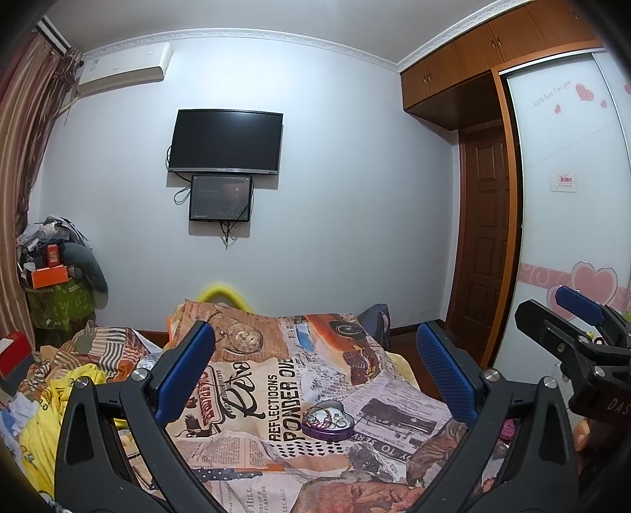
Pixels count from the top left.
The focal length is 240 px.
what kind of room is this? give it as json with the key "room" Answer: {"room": "bedroom"}
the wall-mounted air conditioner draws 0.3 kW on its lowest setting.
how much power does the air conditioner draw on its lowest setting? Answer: 0.3 kW
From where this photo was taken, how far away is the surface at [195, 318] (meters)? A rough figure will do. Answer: 0.8
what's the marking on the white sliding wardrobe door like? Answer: it has pink hearts and a pink band with lettering on it.
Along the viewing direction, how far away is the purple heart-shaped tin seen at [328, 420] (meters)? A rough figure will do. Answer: 0.4
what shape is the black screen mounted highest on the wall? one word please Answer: rectangle
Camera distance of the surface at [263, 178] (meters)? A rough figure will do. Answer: 1.5
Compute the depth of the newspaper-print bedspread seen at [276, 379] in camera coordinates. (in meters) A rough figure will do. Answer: 0.5
